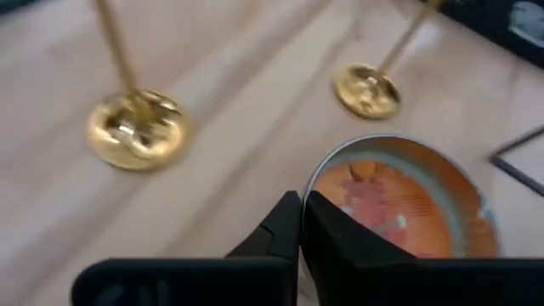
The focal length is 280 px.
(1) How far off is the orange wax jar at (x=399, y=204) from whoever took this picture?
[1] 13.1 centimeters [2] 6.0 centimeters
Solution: 1
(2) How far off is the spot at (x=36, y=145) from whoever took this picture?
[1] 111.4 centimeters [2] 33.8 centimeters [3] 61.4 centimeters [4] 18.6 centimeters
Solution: 4
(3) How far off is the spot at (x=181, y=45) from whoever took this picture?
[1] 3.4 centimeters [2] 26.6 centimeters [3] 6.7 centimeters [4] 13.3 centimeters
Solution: 2
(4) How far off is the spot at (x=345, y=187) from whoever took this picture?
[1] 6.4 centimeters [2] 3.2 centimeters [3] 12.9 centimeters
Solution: 3
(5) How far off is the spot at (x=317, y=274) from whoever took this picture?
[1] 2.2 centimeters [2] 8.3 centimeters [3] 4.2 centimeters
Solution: 2
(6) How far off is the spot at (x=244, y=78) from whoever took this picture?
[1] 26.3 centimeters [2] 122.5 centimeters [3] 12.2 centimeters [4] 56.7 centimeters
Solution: 1
